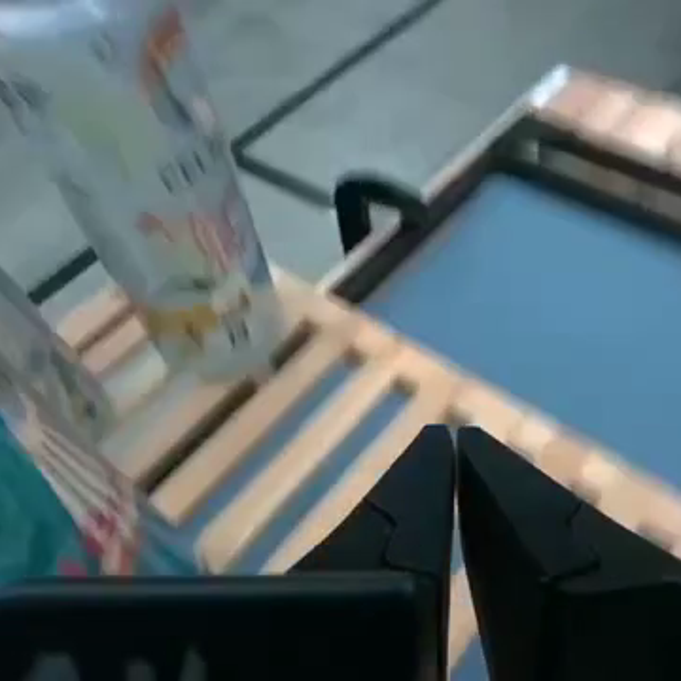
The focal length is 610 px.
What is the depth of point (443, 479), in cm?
8.2
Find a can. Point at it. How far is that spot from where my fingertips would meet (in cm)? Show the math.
Where the fingertips would meet: at (452, 453), depth ≈ 11.0 cm
Can: at (89, 59), depth ≈ 16.1 cm
Forward = object depth − fingertip depth = 16.1 − 11.0 = 5.1 cm
Right of the fingertips ≈ -9.1 cm
Down from the fingertips ≈ -9.5 cm
Total distance = √(forward² + right² + down²) = √(5.1² + (-9.1)² + (-9.5)²) = 14.1 cm
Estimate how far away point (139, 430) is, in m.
0.243
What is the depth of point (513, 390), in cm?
44.9
